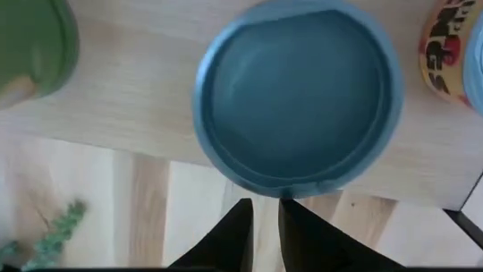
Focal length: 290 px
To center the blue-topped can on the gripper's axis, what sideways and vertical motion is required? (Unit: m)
0.01 metres to the right, then 0.04 metres up
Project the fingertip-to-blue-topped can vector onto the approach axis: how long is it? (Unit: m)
roughly 0.02 metres
